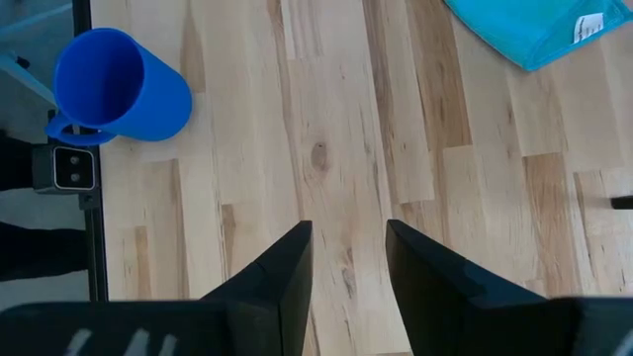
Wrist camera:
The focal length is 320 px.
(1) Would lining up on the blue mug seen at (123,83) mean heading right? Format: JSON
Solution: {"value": false}
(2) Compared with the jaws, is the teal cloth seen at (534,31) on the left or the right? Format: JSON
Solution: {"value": "right"}
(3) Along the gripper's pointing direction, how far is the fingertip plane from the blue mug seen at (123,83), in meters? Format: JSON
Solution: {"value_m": 0.251}
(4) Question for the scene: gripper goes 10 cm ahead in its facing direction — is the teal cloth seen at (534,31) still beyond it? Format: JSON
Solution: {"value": true}
